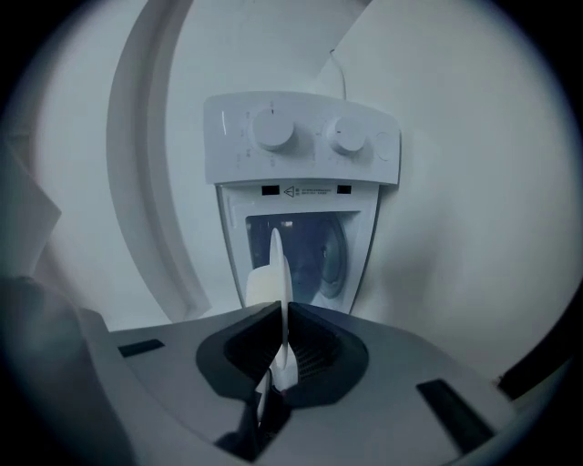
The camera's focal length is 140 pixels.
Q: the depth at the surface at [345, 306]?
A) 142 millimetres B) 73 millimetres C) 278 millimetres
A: C)
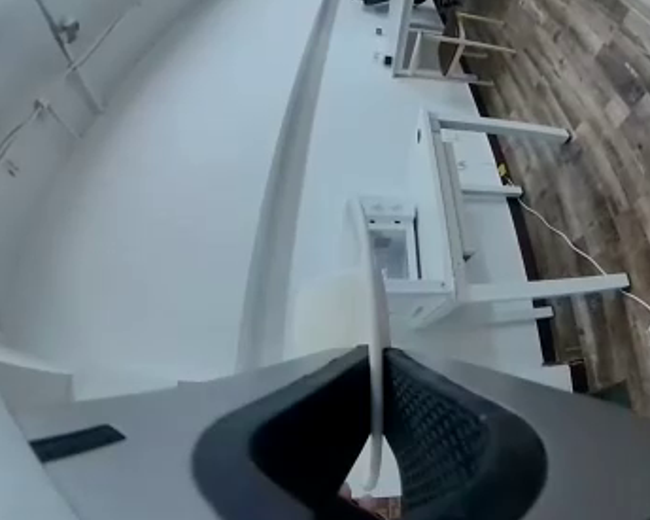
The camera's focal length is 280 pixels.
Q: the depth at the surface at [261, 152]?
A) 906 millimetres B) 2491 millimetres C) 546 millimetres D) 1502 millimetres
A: D)
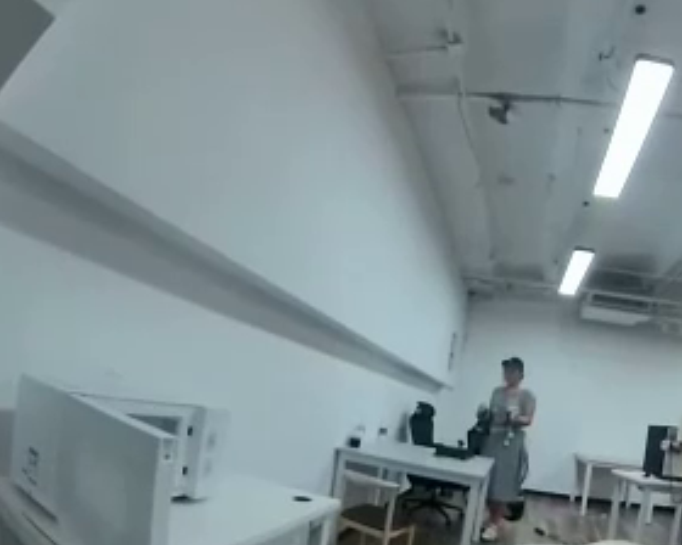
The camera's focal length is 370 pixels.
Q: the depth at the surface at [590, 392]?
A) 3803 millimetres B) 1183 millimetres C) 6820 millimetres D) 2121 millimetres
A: A)
